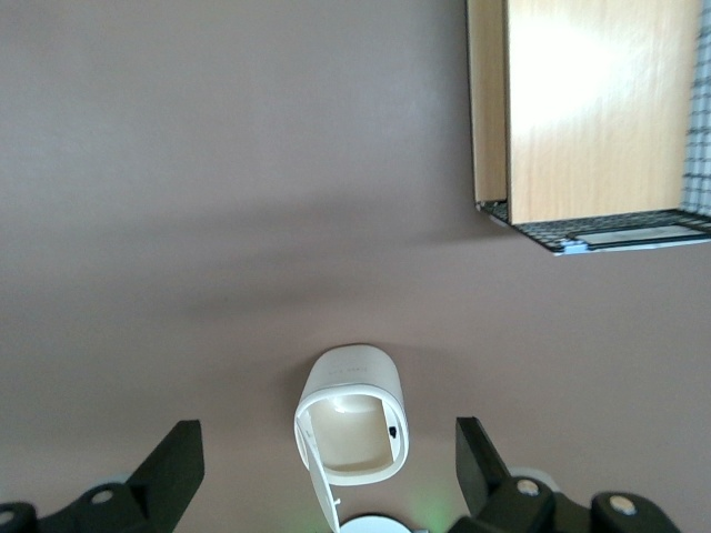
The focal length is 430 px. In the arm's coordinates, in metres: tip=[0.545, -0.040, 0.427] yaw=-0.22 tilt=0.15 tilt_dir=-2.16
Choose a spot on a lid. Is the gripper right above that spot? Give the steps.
Lid: at (322, 488)
Going straight down, the gripper lands at: (371, 221)
Error right in the picture ≈ -0.060 m
Error up in the picture ≈ -0.306 m
Picture right, in the arm's axes = (cos(yaw), sin(yaw)) = (cos(-0.22), sin(-0.22)) = (0.976, -0.218)
Picture up, in the arm's axes = (-sin(yaw), cos(yaw)) = (0.218, 0.976)
Move = error right · picture right + error up · picture up = -0.060 · (0.976, -0.218) + (-0.306) · (0.218, 0.976) = (-0.125, -0.286) m
Goal = tip + move = (0.545, -0.040) + (-0.125, -0.286) = (0.420, -0.326) m
Distance to move = √((-0.125)² + (-0.286)²) = 0.312 m
Lined up (within 0.02 m)? 0.312 ≥ 0.02, so no
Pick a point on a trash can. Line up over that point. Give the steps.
Trash can: at (331, 450)
Going straight down, the gripper lands at: (371, 221)
Error right in the picture ≈ -0.050 m
Error up in the picture ≈ -0.270 m
Picture right, in the arm's axes = (cos(yaw), sin(yaw)) = (cos(-0.22), sin(-0.22)) = (0.976, -0.218)
Picture up, in the arm's axes = (-sin(yaw), cos(yaw)) = (0.218, 0.976)
Move = error right · picture right + error up · picture up = -0.050 · (0.976, -0.218) + (-0.270) · (0.218, 0.976) = (-0.108, -0.253) m
Goal = tip + move = (0.545, -0.040) + (-0.108, -0.253) = (0.437, -0.293) m
Distance to move = √((-0.108)² + (-0.253)²) = 0.275 m
Already lined up (within 0.02 m)? 0.275 ≥ 0.02, so no
